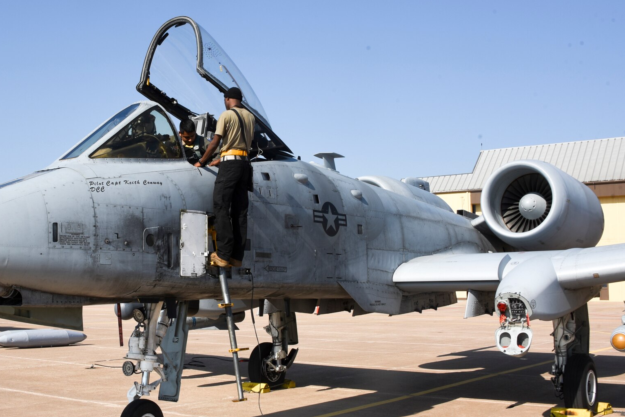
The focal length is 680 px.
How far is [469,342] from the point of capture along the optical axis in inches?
695

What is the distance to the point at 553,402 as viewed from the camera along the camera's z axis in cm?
909

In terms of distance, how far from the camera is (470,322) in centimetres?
2606

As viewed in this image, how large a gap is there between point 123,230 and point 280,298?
3.00 m

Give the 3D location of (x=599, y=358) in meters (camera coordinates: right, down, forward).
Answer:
(6.00, 3.13, 14.26)

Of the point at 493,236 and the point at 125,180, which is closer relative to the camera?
the point at 125,180

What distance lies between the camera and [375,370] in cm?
1250

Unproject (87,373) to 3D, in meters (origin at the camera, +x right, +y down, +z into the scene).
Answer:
(-4.06, 2.96, 12.19)

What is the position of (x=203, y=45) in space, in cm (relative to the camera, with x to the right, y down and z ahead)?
(-116, -174, 725)

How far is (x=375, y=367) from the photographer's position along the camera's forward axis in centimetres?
1286

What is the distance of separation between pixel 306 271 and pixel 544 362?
25.3 feet

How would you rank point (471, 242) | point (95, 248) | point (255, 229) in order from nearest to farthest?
1. point (95, 248)
2. point (255, 229)
3. point (471, 242)

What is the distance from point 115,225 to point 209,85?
2101mm

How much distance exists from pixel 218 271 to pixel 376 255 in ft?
10.4

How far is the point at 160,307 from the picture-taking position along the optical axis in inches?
270

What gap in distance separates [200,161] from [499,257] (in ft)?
14.1

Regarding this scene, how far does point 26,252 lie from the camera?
5.47 m

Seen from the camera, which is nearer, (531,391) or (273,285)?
(273,285)

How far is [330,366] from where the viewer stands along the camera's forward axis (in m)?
13.0

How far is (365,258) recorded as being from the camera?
8.96 metres

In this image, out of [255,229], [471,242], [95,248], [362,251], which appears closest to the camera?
[95,248]

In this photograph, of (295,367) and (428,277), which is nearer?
(428,277)

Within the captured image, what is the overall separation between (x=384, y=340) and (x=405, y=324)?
5990mm
